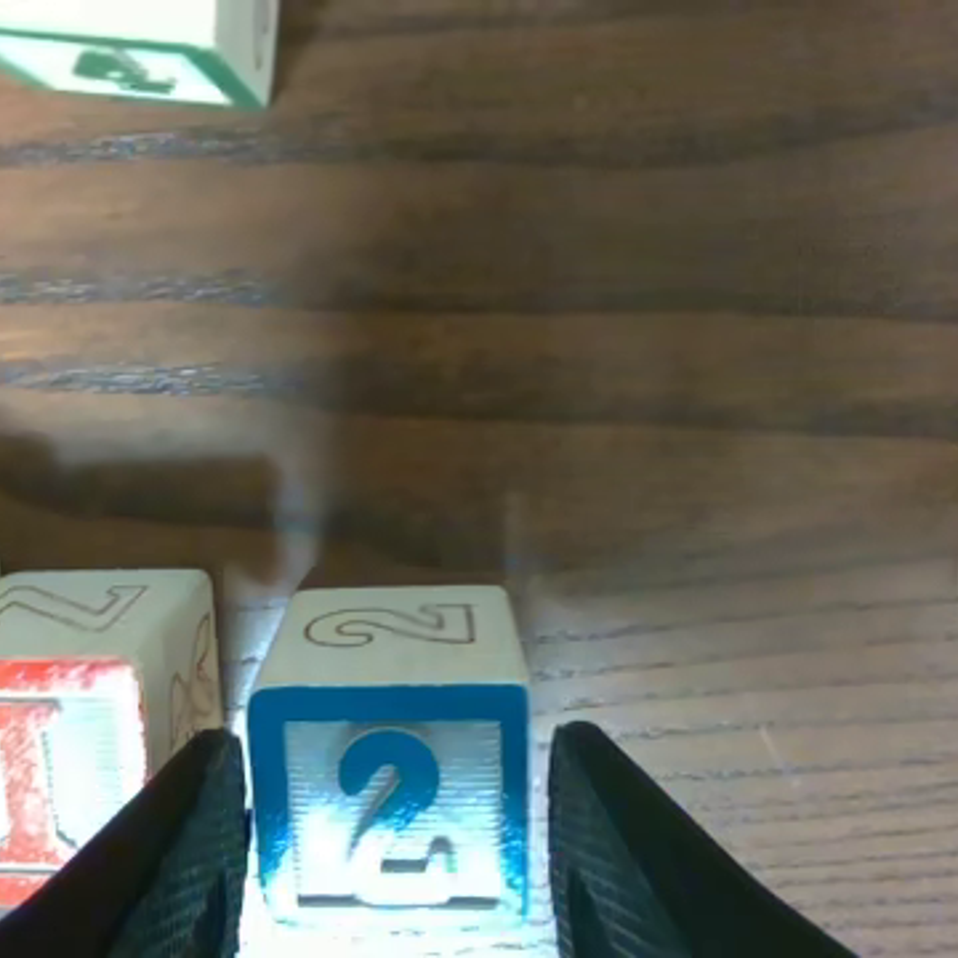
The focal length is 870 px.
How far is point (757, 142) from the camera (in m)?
0.10
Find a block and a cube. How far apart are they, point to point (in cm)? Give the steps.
Block: pixel (389, 695), depth ≈ 8.6 cm
Cube: pixel (54, 687), depth ≈ 9.1 cm
Difference across the image ≈ 3.6 cm
Depth difference = 9.1 − 8.6 = 0.5 cm
Straight-line distance = √(difference across the image² + depth difference²) = √(3.6² + 0.5²) = 3.6 cm
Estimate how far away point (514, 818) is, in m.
0.09
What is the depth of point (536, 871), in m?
0.13
